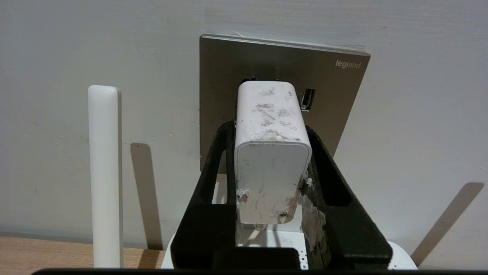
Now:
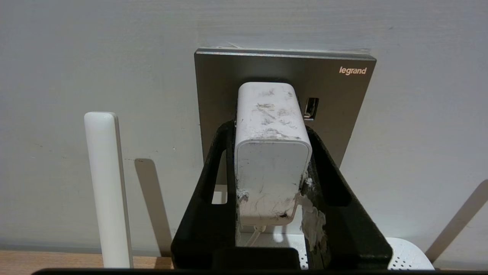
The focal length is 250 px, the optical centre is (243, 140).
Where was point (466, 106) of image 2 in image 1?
[451, 107]
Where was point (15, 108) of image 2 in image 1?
[15, 83]
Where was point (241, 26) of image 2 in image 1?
[245, 16]
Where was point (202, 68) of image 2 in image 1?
[206, 52]
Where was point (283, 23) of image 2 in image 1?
[285, 16]
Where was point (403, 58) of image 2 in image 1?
[395, 57]
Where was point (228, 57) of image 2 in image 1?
[232, 43]
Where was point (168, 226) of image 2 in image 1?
[158, 217]
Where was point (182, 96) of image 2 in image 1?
[184, 81]
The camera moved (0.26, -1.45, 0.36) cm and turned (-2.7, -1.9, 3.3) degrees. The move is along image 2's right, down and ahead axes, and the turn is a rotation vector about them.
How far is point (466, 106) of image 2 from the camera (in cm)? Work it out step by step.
Same point in image 1: (451, 107)
Lens distortion: small
Corrected for the turn = (451, 107) rotated by (2.7, 1.9, -3.3) degrees = (465, 81)
Disparity in y = 81 - 106 = -25 px
Pixels from centre = 81 - 140 = -59 px
Depth = (focal length * move down - pixels from centre * move ahead) / disparity = (250 * (-1.45) - (-59) * 0.36) / (-25) = (-362.5 - (-21.24)) / (-25) = -341.26 / (-25) = 13.7 cm
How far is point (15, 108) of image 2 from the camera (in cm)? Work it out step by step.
Same point in image 1: (15, 83)
Lens distortion: small
Corrected for the turn = (15, 83) rotated by (2.7, 1.9, -3.3) degrees = (24, 85)
Disparity in y = 85 - 108 = -23 px
Pixels from centre = 85 - 140 = -55 px
Depth = (focal length * move down - pixels from centre * move ahead) / disparity = (250 * (-1.45) - (-55) * 0.36) / (-23) = (-362.5 - (-19.8)) / (-23) = -342.7 / (-23) = 14.9 cm
